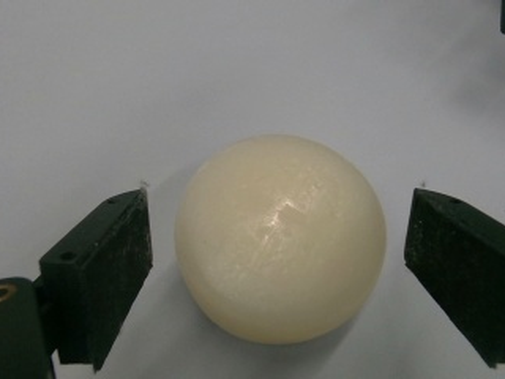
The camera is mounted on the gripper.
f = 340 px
- the soap bar depth from viewpoint: 3.8 inches
- estimated width of the soap bar: 2.5 inches
